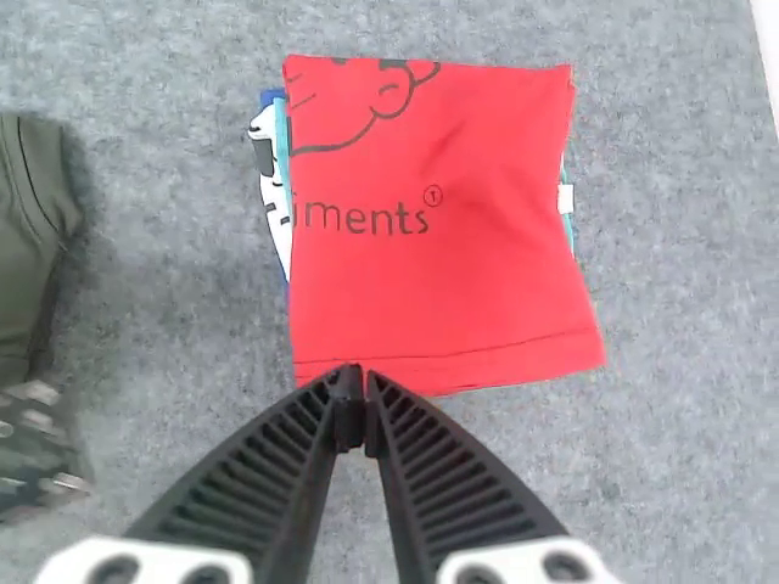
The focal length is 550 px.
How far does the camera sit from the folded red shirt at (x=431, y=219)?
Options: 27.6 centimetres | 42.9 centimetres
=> 27.6 centimetres
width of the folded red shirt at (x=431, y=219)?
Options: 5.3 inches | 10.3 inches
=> 5.3 inches
